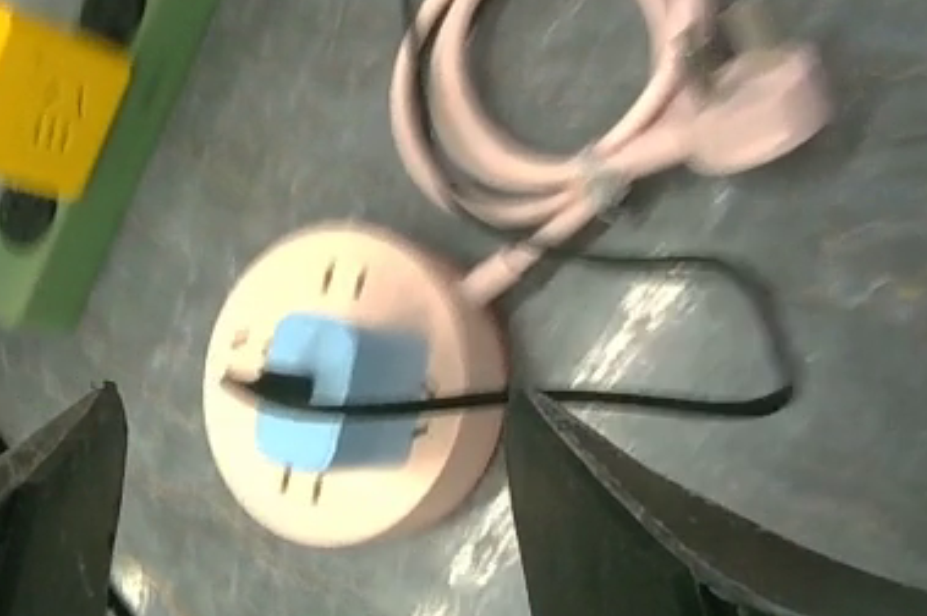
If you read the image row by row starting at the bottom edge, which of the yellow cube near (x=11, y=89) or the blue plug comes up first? the blue plug
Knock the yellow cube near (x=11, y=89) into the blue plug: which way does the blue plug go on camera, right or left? right
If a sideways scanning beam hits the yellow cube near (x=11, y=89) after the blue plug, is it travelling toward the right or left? left
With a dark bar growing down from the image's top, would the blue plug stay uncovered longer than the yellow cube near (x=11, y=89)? yes
